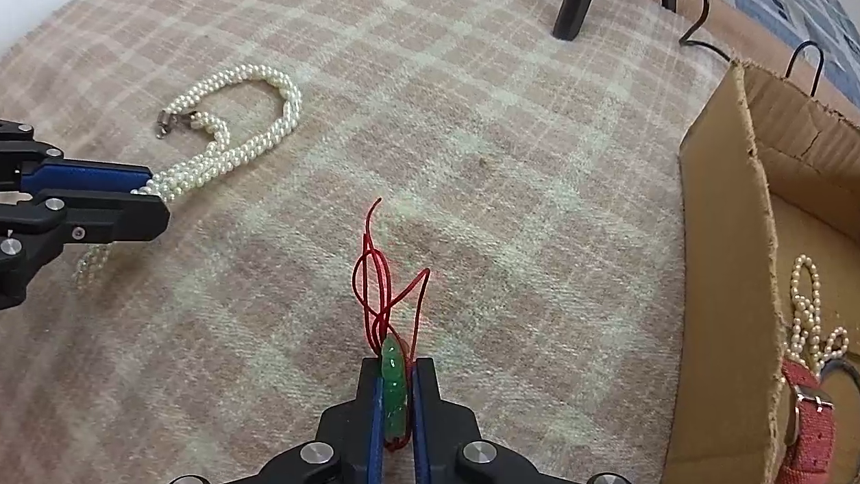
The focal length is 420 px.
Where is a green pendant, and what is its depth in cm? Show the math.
Location: (392, 358)
Edges: (391, 334), (397, 440)
Apparent span = sqrt((397 - 391)^2 + (440 - 334)^2) = 106 px
Physical span: about 3.3 cm
Distance = focal length * physical span / apparent span = 420 * 3.3 / 106 = 13.1 cm
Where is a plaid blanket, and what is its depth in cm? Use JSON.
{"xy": [517, 154], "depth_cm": 16.9}
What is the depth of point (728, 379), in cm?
8.9
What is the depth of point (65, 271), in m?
0.15
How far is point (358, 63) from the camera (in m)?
0.20
